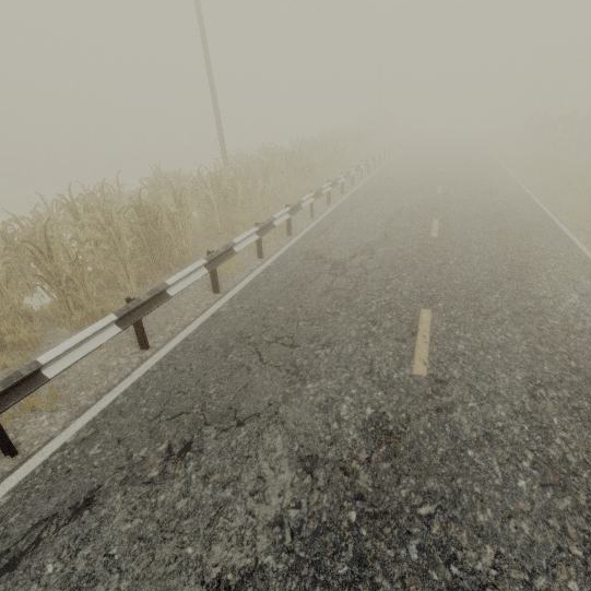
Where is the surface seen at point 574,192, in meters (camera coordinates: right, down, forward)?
(12.11, -4.45, 14.54)

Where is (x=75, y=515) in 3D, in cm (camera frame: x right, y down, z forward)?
(-189, 191, 312)

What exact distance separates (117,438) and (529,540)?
397cm

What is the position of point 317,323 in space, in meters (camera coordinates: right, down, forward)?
(0.37, 0.46, 5.62)

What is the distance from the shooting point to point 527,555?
2548 millimetres

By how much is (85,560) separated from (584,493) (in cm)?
420

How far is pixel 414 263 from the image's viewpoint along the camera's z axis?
299 inches

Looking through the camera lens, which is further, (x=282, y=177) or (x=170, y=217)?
(x=282, y=177)

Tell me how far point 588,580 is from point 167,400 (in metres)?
4.21

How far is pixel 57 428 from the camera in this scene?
425 cm

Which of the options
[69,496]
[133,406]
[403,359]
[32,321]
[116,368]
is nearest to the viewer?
[69,496]

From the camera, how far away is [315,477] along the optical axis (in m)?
3.22

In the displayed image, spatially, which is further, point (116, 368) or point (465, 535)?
point (116, 368)

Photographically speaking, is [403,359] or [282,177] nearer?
[403,359]

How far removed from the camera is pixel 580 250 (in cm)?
830

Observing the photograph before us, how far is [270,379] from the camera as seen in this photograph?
14.8 ft

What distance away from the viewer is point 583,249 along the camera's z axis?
27.5 feet

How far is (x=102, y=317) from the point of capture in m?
6.45

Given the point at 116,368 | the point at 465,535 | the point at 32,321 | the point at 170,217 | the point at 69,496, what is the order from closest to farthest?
the point at 465,535, the point at 69,496, the point at 116,368, the point at 32,321, the point at 170,217

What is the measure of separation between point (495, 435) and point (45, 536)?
166 inches

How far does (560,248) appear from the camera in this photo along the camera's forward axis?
27.5 feet

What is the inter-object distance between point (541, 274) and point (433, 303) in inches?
115
